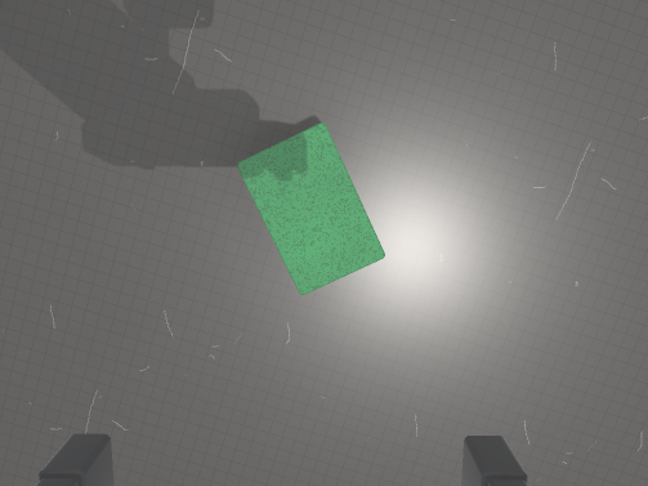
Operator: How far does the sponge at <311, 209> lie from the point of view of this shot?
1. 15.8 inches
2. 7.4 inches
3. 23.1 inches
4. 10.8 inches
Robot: 1
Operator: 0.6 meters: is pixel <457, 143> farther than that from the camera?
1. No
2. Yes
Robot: 1
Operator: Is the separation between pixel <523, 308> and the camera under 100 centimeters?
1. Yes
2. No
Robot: 1
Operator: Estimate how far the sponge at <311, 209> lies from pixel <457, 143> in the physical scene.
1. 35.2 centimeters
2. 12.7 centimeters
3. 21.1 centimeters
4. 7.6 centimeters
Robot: 2
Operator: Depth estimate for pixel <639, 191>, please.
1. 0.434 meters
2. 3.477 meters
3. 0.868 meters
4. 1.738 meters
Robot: 1
